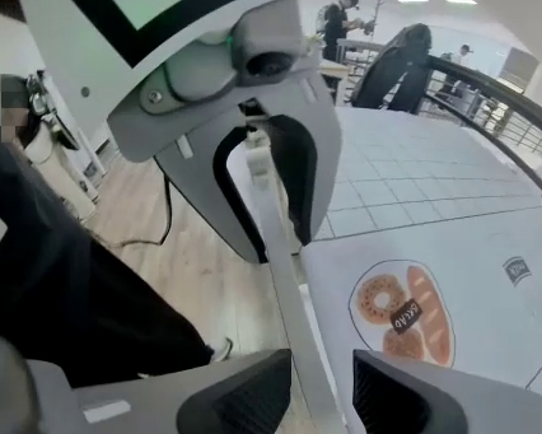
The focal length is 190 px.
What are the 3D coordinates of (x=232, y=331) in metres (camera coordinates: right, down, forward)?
(-0.213, 0.545, 0.854)

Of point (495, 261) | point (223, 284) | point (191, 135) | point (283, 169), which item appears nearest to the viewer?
point (191, 135)

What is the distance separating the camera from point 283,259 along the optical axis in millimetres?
128

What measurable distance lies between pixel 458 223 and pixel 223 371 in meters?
0.39

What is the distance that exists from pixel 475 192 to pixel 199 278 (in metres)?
1.25

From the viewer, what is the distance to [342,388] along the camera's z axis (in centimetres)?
13.0

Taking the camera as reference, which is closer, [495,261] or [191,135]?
[191,135]

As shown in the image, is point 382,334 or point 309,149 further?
point 382,334

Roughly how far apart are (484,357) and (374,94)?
45.37 inches

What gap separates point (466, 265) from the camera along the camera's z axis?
185mm

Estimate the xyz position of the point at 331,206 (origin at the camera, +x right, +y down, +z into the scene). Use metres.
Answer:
(0.093, -0.018, 0.292)

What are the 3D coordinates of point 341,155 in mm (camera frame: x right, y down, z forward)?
(145, -135, 392)

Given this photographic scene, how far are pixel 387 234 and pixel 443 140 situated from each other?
518 millimetres

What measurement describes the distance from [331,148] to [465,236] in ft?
1.01

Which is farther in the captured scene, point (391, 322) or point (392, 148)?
point (392, 148)

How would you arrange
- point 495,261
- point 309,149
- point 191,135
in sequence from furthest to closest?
point 495,261
point 309,149
point 191,135

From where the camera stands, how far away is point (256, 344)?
31.39 inches

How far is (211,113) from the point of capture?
0.09 metres

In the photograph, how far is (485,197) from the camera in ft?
0.90

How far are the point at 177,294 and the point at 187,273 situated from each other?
0.454ft

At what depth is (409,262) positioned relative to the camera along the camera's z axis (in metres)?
0.21

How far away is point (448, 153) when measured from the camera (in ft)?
1.33

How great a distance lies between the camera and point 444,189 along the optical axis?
0.986ft
